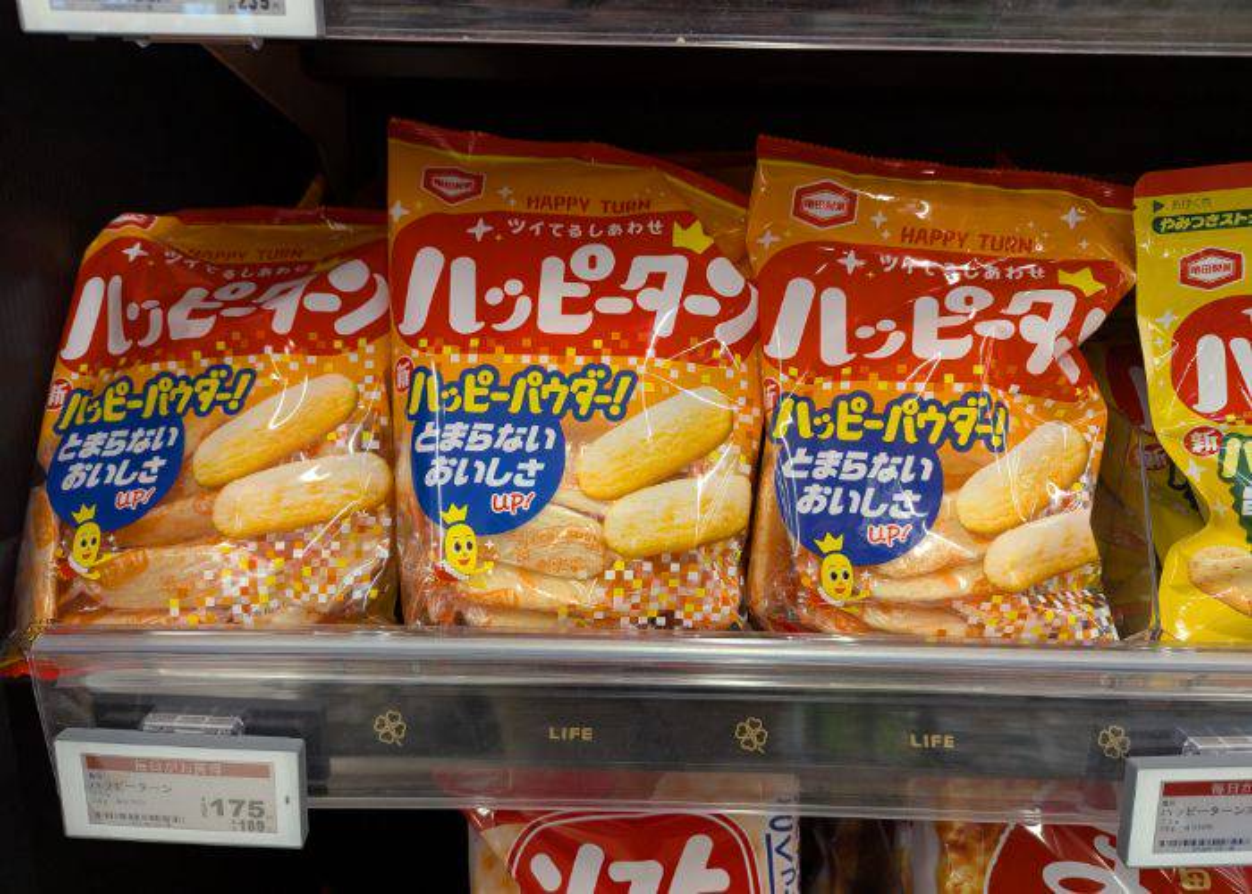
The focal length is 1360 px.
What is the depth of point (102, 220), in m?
0.628
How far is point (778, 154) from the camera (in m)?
0.621
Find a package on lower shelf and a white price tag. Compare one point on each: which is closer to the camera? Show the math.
Package on lower shelf: pixel (567, 383), depth ≈ 58.9 cm
White price tag: pixel (183, 787), depth ≈ 49.8 cm
Comparison: 49.8 < 58.9
Answer: white price tag
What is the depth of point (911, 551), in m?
0.562
